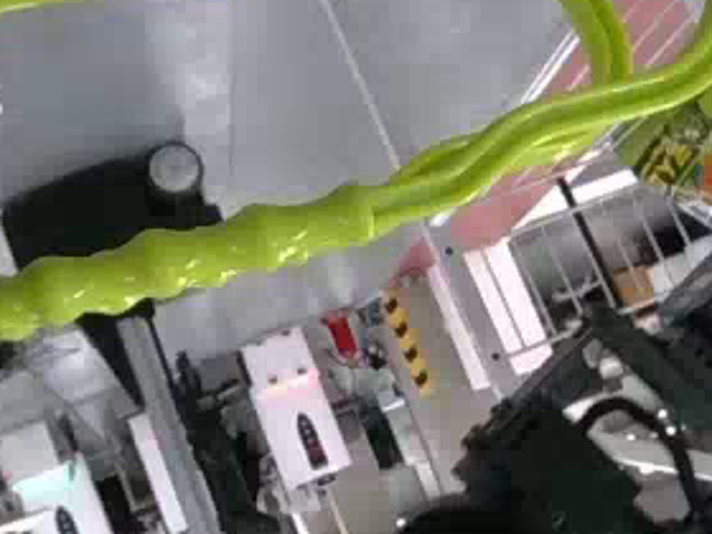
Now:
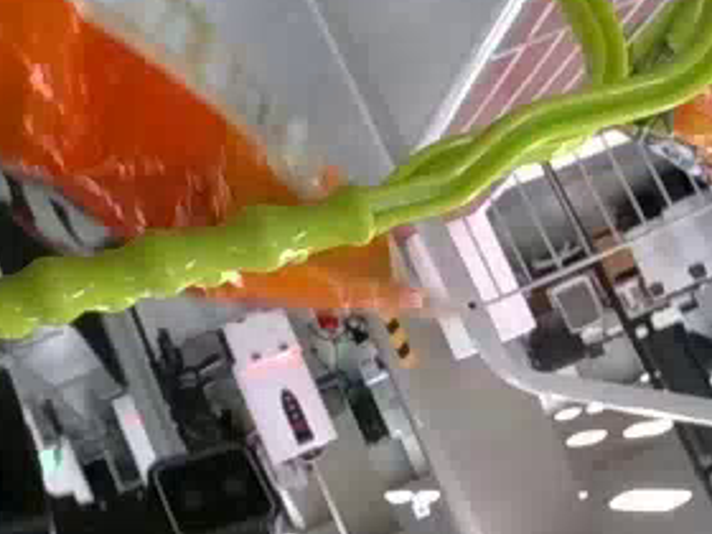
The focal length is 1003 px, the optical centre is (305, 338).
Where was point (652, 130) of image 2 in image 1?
[680, 188]
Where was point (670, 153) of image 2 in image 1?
[698, 212]
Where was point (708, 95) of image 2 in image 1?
out of view
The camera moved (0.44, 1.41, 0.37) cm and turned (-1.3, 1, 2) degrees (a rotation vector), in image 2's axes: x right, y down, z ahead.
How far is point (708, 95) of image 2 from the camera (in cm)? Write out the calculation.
Same point in image 1: out of view, so can't triangulate
Estimated depth: about 54.1 cm
